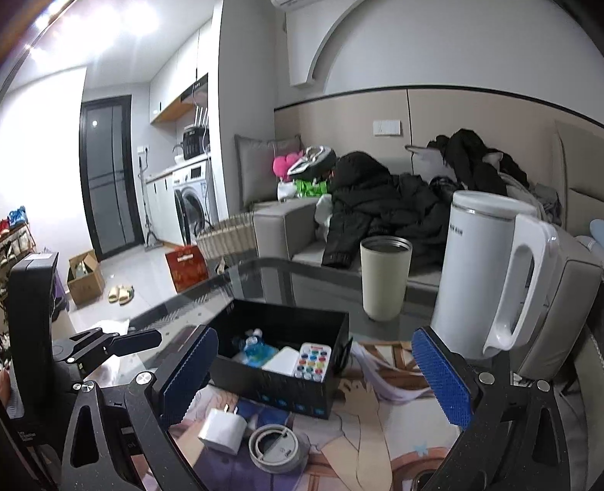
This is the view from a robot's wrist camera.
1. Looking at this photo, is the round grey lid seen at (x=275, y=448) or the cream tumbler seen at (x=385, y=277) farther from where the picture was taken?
the cream tumbler
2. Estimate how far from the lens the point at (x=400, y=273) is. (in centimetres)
33.2 cm
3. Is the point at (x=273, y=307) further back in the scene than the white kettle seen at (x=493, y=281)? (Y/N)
Y
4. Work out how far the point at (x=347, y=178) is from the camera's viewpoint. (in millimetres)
1091 mm
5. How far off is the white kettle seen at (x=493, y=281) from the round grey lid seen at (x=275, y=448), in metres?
0.307 m
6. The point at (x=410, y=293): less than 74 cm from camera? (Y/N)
Y
